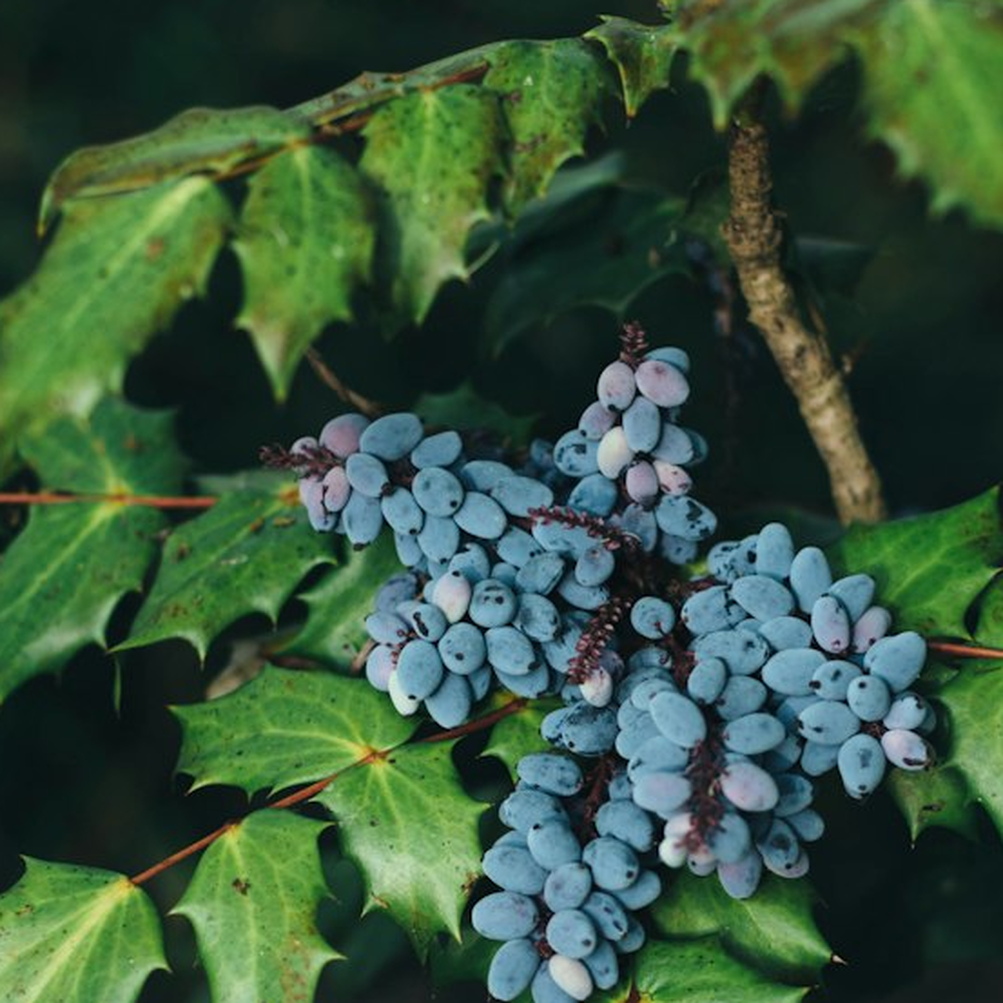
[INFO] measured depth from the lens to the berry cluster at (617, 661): 0.459 m
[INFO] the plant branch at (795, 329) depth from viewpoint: 0.498 m
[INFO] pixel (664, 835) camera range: 0.444 m
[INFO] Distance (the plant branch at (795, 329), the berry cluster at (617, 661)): 0.088 m
